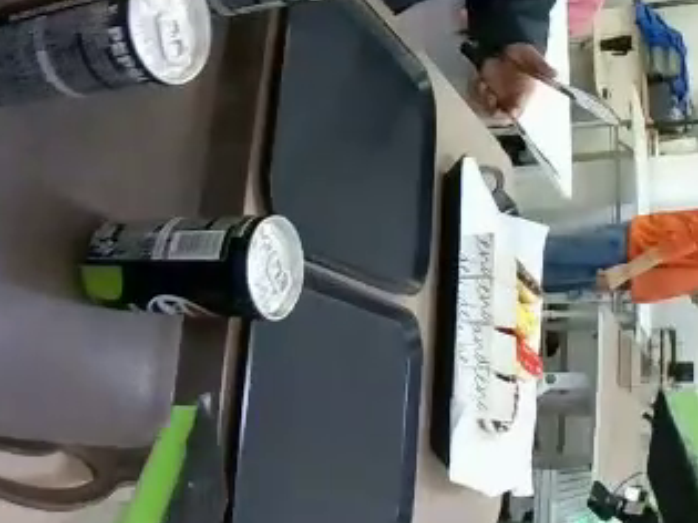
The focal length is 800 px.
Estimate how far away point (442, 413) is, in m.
0.895
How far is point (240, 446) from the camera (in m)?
0.533
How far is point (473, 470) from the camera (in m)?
0.915
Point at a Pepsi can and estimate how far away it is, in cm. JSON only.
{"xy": [198, 264], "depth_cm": 37.7}
